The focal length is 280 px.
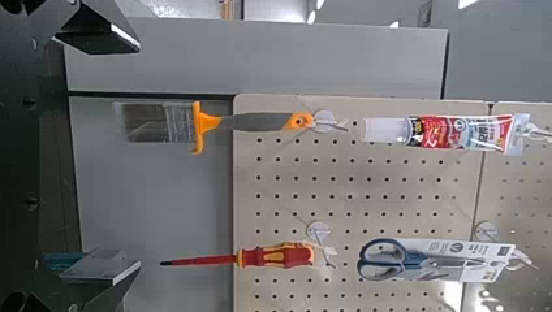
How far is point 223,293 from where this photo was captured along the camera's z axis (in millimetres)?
494

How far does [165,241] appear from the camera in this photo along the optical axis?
18.69 inches

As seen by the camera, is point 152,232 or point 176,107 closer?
point 176,107

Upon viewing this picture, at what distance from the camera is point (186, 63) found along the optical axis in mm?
432

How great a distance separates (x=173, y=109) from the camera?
0.34 metres

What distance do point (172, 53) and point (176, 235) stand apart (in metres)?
0.29

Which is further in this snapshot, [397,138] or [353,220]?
[353,220]

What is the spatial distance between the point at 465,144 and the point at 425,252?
15.1cm

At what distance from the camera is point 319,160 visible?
43.7 cm

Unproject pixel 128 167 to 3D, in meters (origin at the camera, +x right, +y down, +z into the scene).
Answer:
(-0.240, 0.012, 0.451)

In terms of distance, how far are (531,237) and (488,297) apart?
0.415ft

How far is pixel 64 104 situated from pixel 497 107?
0.66 m

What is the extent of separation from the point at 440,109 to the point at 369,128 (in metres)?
0.17

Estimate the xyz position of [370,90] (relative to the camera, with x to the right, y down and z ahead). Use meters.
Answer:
(0.149, -0.112, 0.454)

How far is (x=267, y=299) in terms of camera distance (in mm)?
471

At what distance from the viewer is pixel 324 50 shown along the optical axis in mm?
439

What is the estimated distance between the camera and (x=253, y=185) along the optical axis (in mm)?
438

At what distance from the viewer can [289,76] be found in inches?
17.44

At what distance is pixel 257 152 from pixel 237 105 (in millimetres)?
76

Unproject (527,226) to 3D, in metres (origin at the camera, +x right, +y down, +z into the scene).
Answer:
(0.420, 0.114, 0.471)

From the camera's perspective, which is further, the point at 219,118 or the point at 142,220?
the point at 142,220
